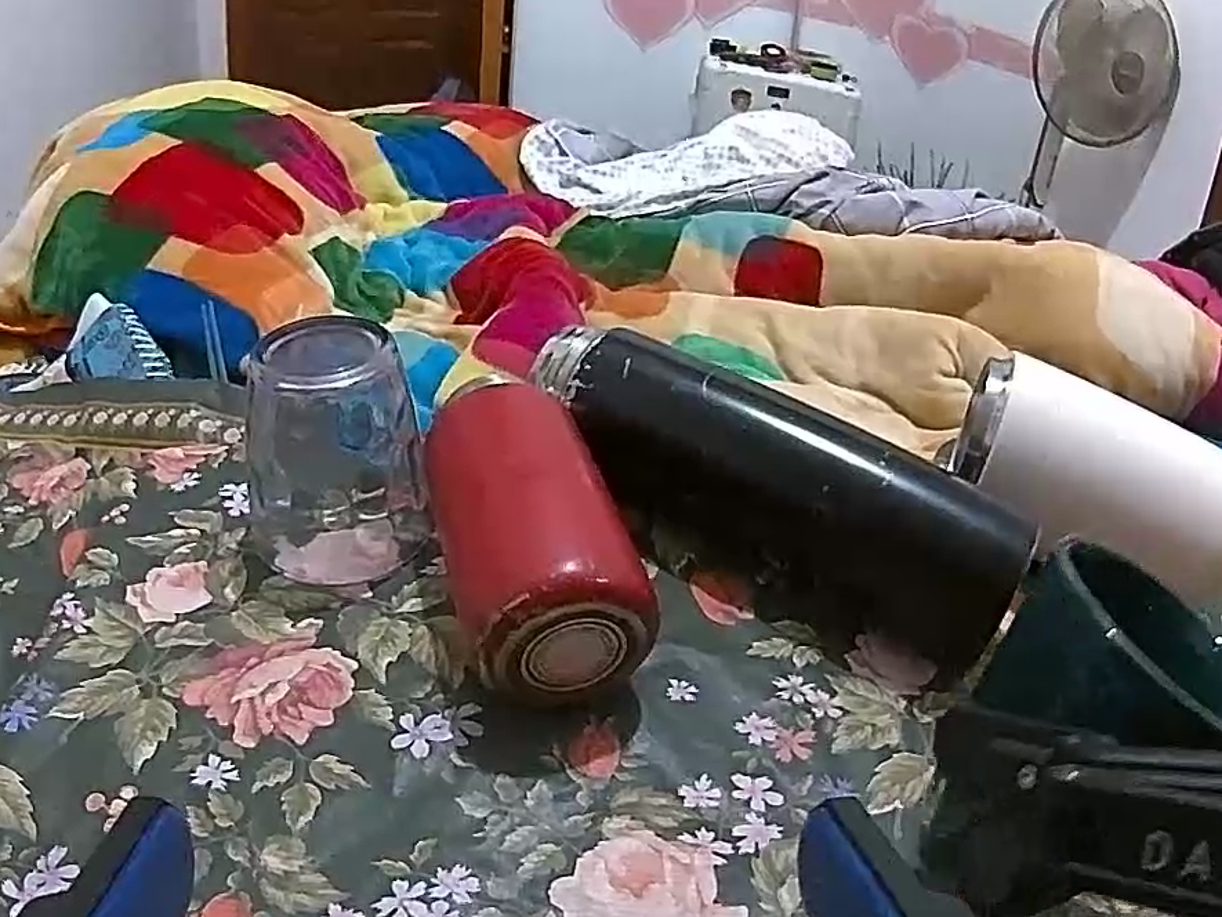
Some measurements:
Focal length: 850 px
For my lab report, what is the width of the red flask (centimetres)?
Around 5.6cm, I'd say.
The colourful quilt @ (229, 210) or the fan, which one's closer?
The colourful quilt is nearer the lens.
